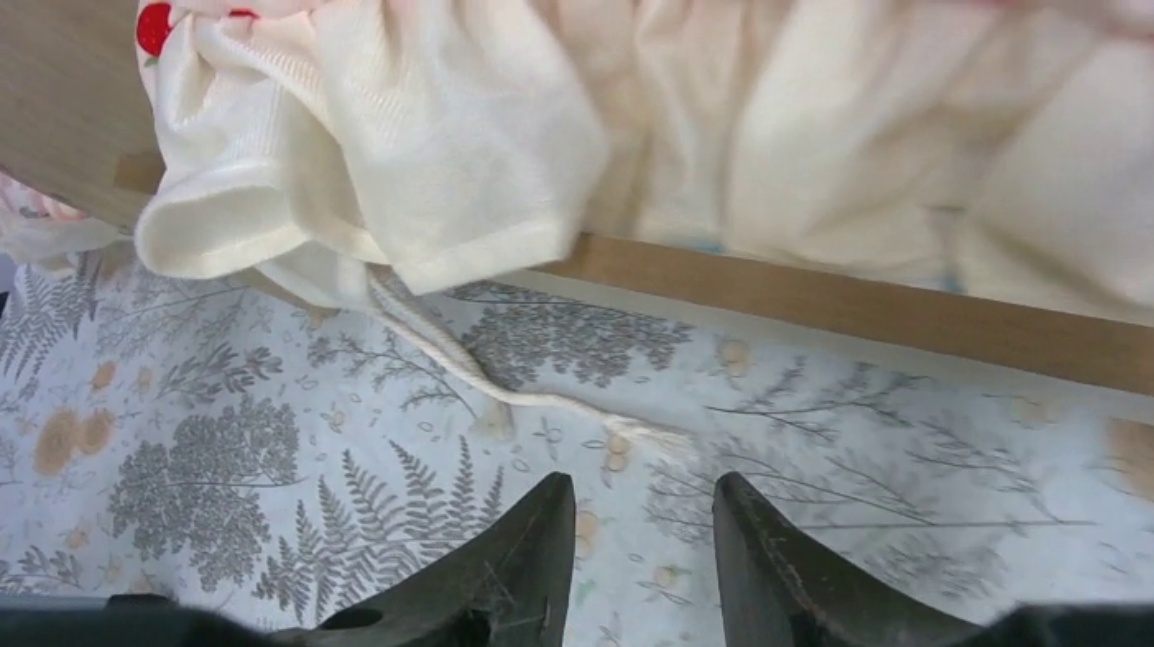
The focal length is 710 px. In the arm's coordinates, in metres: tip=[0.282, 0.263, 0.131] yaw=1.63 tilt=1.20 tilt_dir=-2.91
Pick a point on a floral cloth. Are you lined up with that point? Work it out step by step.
Floral cloth: at (226, 455)
Going straight down, the gripper lands at: (787, 543)
Error right in the image: about -0.312 m
Error up in the image: about 0.060 m
Image right, in the arm's axes = (cos(yaw), sin(yaw)) = (cos(1.63), sin(1.63)) = (-0.059, 0.998)
Image up, in the arm's axes = (-sin(yaw), cos(yaw)) = (-0.998, -0.059)
Move = error right * image right + error up * image up = -0.312 * (-0.059, 0.998) + 0.060 * (-0.998, -0.059) = (-0.041, -0.315) m
New position = tip + move = (0.282, 0.263) + (-0.041, -0.315) = (0.241, -0.052) m
Length of the move = sqrt((-0.041)^2 + (-0.315)^2) = 0.318 m
Lined up (within 0.02 m)? 0.318 >= 0.02, so no
